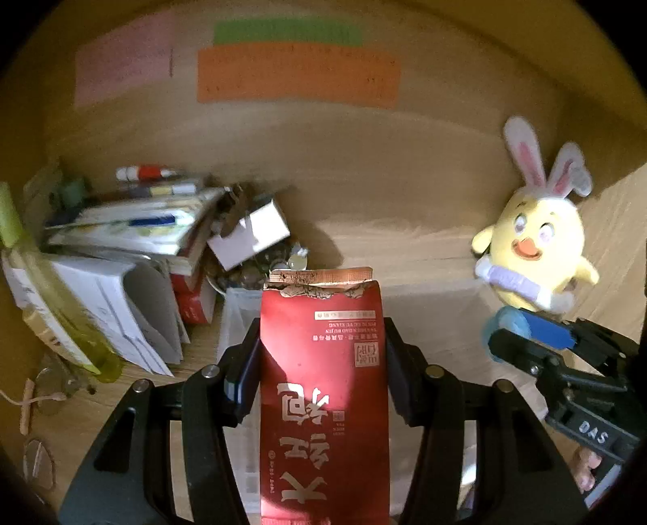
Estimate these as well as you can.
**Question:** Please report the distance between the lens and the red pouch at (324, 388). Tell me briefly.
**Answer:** Estimated at 3.5 inches.

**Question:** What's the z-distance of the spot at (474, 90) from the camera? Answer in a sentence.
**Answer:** It's roughly 8.0 inches from the lens.

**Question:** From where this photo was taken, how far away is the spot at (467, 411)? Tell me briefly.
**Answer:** Estimated at 2.4 inches.

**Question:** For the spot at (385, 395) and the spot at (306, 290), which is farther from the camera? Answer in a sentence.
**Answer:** The more distant is the spot at (306, 290).

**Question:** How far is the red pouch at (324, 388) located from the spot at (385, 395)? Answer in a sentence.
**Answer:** I'd say 1.0 inches.

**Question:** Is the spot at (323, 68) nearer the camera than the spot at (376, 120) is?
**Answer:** yes

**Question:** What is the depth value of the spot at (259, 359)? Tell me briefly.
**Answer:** Maybe 3.7 inches.

